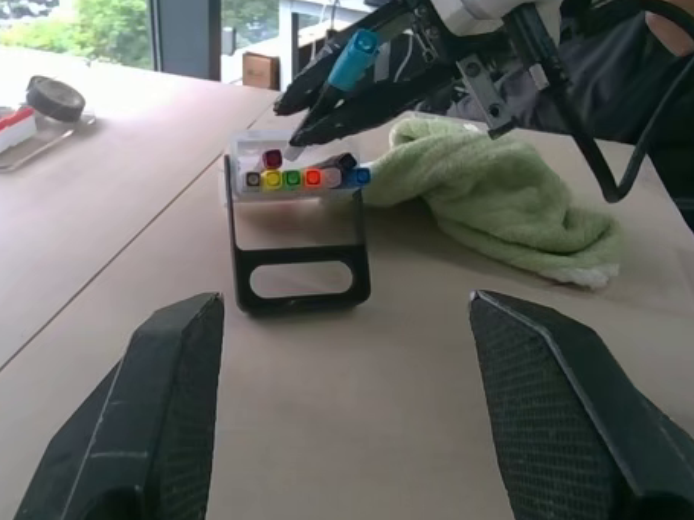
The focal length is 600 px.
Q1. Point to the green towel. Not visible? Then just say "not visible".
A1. (x=490, y=194)

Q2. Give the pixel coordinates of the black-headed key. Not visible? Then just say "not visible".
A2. not visible

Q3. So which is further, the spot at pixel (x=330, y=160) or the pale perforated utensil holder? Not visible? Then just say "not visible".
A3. not visible

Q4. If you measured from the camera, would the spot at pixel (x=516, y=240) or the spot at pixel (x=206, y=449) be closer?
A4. spot at pixel (x=206, y=449)

